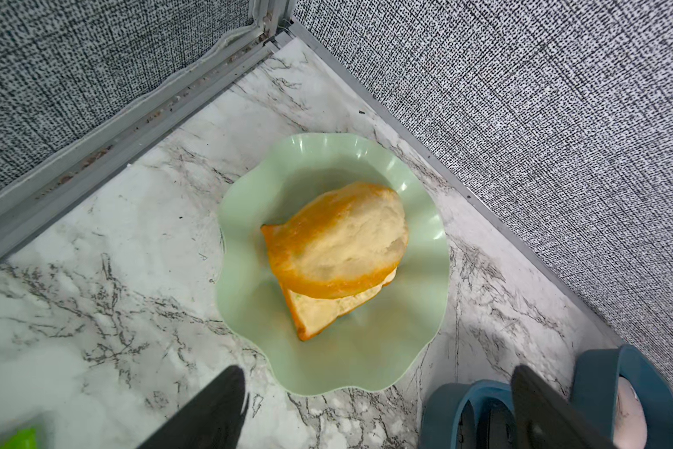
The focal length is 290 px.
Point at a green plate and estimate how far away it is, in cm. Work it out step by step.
Location: (367, 347)
Edge pixels: (223, 263), (449, 266)
Apparent size = sqrt((449 - 223)^2 + (266 - 263)^2) = 226 px
Real size ≈ 21.4 cm
Depth = focal length * real size / apparent size = 290 * 21.4 / 226 = 27.5 cm
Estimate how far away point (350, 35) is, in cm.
39.9
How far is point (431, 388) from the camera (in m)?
0.328
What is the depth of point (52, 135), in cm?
26.2
